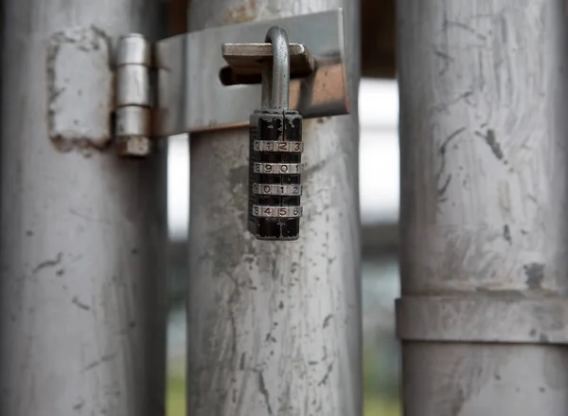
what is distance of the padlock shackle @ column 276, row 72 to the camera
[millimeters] 496
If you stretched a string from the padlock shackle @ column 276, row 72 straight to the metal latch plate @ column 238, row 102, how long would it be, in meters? 0.04
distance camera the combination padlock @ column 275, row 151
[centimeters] 49
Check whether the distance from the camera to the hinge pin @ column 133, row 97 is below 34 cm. no
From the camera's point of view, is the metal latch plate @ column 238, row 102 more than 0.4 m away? yes
